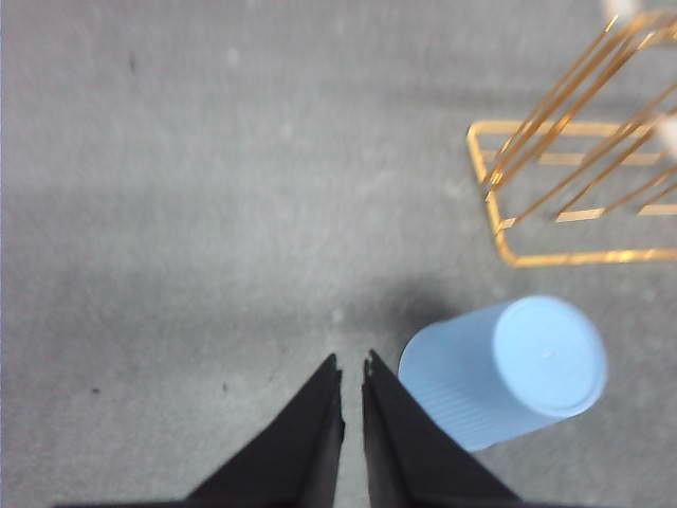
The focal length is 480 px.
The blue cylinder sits 0.230 meters from the camera.
